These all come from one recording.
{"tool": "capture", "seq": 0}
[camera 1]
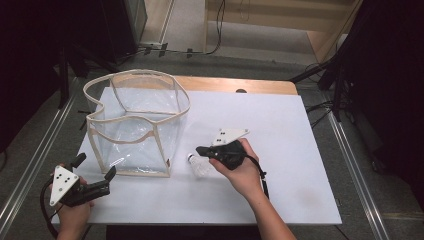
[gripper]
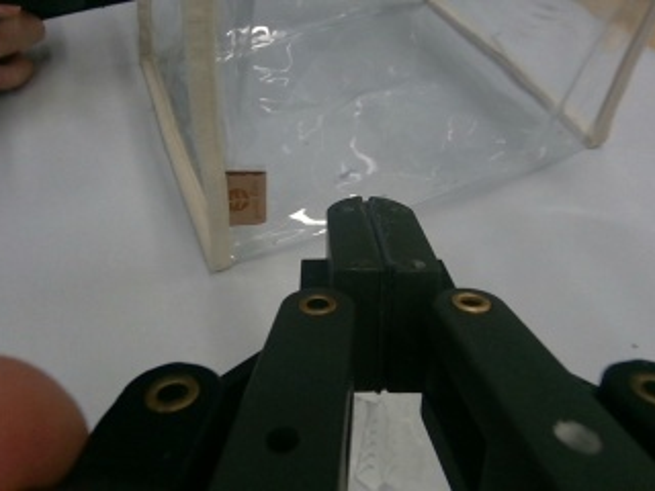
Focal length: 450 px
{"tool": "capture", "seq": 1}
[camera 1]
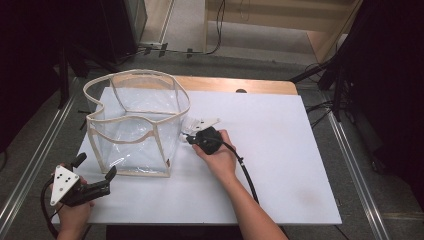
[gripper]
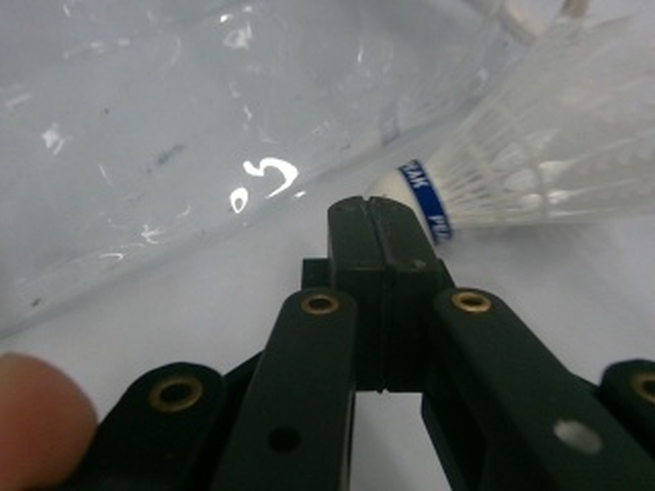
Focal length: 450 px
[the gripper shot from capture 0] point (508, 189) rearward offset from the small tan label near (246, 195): 5.6 cm
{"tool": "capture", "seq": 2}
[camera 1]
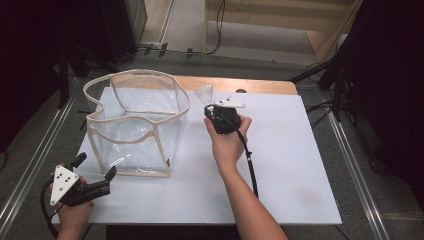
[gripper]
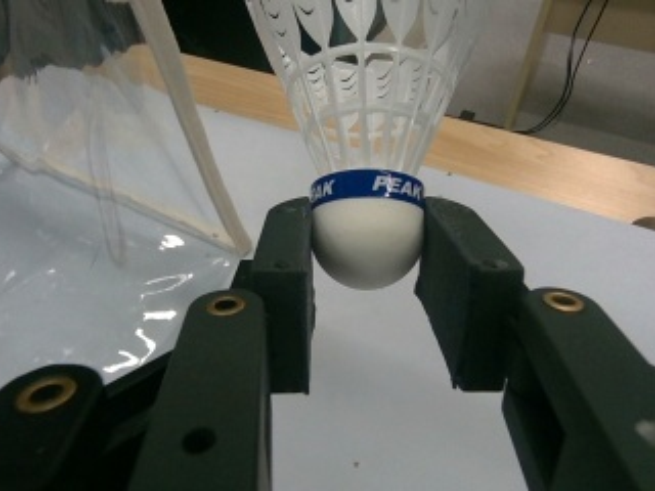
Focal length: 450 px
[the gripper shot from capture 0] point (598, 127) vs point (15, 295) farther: point (598, 127)
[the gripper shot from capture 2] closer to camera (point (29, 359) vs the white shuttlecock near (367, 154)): the white shuttlecock near (367, 154)
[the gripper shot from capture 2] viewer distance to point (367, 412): 20.6 cm
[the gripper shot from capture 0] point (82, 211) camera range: 25.5 cm
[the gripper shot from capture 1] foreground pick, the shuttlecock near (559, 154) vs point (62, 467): point (62, 467)
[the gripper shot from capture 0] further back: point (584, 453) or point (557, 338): point (557, 338)
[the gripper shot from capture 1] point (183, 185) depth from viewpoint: 15.5 cm
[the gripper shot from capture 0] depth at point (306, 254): 23.4 cm
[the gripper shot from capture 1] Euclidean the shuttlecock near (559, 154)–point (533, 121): 1.0 cm
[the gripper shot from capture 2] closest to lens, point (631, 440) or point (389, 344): point (631, 440)
